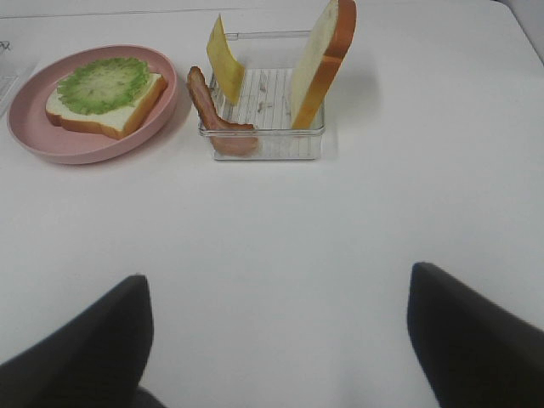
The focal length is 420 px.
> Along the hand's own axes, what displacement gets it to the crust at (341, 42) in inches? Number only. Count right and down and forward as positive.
(2.9, -2.3, 12.9)
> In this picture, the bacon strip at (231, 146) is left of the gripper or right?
left
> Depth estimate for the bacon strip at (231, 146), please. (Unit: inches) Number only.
18.1
